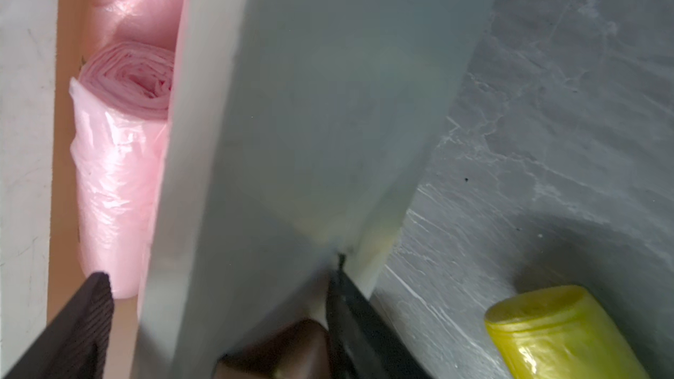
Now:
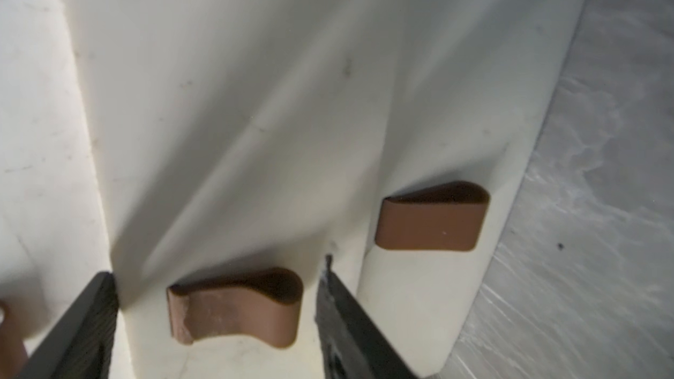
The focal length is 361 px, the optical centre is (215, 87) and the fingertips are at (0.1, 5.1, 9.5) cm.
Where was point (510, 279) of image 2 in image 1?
[431, 205]
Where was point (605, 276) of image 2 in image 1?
[489, 193]
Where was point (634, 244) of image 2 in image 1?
[506, 172]
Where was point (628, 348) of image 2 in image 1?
[496, 230]
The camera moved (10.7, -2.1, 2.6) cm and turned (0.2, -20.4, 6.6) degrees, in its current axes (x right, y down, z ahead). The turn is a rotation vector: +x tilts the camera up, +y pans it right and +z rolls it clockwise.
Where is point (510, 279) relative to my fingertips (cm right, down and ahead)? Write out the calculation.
In image 1: (431, 205)
Lens distortion: small
Corrected for the turn = (431, 205) rotated by (-0.2, 20.4, -6.6) degrees = (686, 207)
Parallax in x = 686 − 510 = 176 px
Pixels from centre = 686 − 215 = 471 px
Depth = (focal length × move right − pixels from centre × move ahead) ÷ parallax = (361 × 10.7 − 471 × 2.6) ÷ 176 = (3862.7 − 1224.6) ÷ 176 = 2638.1 ÷ 176 = 15.0 cm
Right of the camera ≈ 12.3 cm
Down from the camera ≈ 7.5 cm
Offset = (right, down, depth) − fingertips = (12.3, 7.5, 15.0) − (0.1, 5.1, 9.5) = (12.2, 2.4, 5.5) cm
If I closed now, would that point be between the fingertips? no
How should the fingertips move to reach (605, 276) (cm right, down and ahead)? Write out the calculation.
In image 1: (489, 193)
Lens distortion: small
Corrected for the turn = (489, 193) rotated by (-0.2, 20.4, -6.6) degrees = (804, 189)
Parallax in x = 804 − 605 = 199 px
Pixels from centre = 804 − 215 = 589 px
Depth = (focal length × move right − pixels from centre × move ahead) ÷ parallax = (361 × 10.7 − 589 × 2.6) ÷ 199 = (3862.7 − 1531.4) ÷ 199 = 2331.3 ÷ 199 = 11.7 cm
Right of the camera ≈ 12.7 cm
Down from the camera ≈ 5.8 cm
Offset = (right, down, depth) − fingertips = (12.7, 5.8, 11.7) − (0.1, 5.1, 9.5) = (12.6, 0.7, 2.2) cm
If I closed now, would that point be between the fingertips? no
